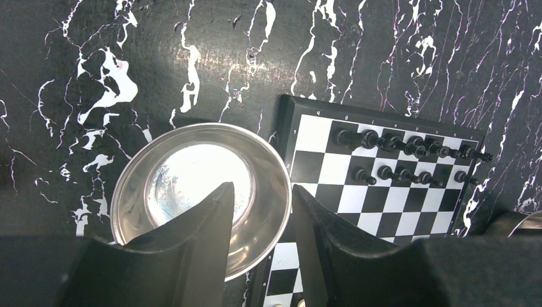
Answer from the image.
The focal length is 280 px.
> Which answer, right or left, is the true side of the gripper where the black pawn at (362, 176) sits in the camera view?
Right
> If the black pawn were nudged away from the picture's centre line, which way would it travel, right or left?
Right
